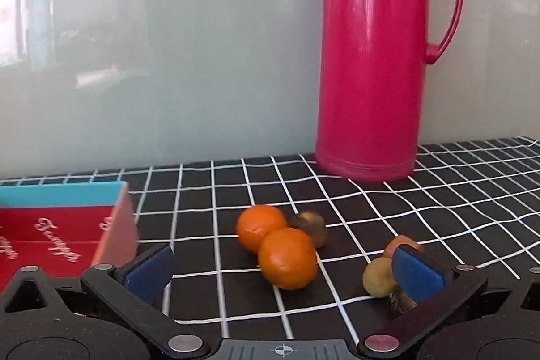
[request] How wide do my fingers need to spread to hold the orange near 287,253? (Unit: cm) Just the number.
[reply] 3.9
[request] I'd like the distance from the camera to the red box. (Unit: cm) Just the number.
[reply] 24.6
[request] Distance of the orange near 287,253 from the lens? (Unit: cm) Just the number.
[reply] 21.2
